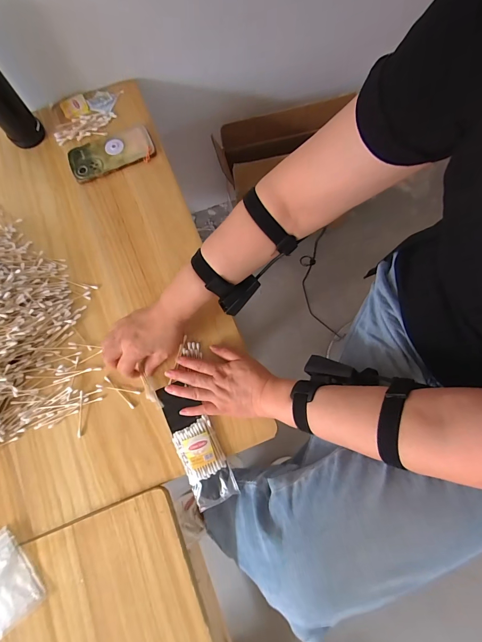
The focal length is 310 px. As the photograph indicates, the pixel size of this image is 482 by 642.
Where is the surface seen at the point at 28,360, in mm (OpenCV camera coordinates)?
(-339, 63, 502)

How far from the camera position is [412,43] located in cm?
23.7

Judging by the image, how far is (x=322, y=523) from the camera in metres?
0.344

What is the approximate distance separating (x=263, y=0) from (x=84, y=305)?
53.0 centimetres

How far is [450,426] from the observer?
26.9 centimetres

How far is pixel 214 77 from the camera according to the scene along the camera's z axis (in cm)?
66.9

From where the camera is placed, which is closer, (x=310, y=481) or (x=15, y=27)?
(x=310, y=481)

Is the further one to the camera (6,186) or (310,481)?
(6,186)

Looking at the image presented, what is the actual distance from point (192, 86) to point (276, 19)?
292 millimetres

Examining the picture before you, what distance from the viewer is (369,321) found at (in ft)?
1.538

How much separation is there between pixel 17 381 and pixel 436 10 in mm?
647

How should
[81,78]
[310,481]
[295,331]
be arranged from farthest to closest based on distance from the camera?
[295,331], [81,78], [310,481]

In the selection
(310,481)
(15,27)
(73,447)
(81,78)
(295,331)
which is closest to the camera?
(310,481)

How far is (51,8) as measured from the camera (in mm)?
513

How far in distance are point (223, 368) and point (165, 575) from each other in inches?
11.41

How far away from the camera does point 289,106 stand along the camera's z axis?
2.614 ft

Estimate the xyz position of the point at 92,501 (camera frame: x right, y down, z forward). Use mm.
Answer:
(-217, 265, 460)

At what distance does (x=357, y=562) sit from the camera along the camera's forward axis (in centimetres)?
32.5

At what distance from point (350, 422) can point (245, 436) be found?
190 mm

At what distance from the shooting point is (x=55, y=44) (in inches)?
23.12

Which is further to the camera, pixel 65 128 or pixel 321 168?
pixel 65 128

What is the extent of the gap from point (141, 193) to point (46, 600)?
25.47 inches

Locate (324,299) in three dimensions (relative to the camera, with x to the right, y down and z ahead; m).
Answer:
(0.289, -0.074, 1.082)
